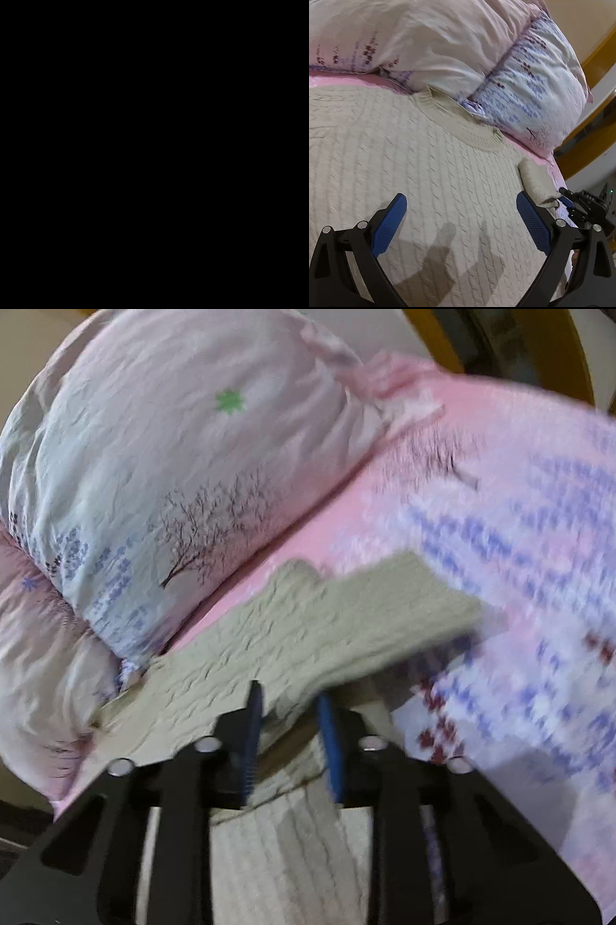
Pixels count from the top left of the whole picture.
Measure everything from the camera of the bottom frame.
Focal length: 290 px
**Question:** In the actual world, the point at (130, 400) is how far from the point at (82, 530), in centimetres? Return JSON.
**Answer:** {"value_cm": 13}

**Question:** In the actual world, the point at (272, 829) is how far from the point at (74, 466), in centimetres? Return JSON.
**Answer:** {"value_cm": 32}

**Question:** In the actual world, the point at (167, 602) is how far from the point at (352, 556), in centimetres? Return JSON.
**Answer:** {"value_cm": 18}

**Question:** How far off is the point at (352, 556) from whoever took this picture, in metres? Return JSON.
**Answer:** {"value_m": 0.21}

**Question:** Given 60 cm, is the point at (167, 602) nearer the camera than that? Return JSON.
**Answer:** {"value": true}

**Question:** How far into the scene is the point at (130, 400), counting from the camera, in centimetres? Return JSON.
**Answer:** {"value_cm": 16}

